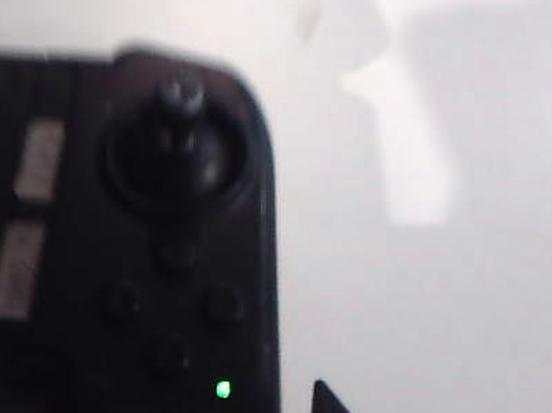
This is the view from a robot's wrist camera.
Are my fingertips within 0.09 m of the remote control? yes
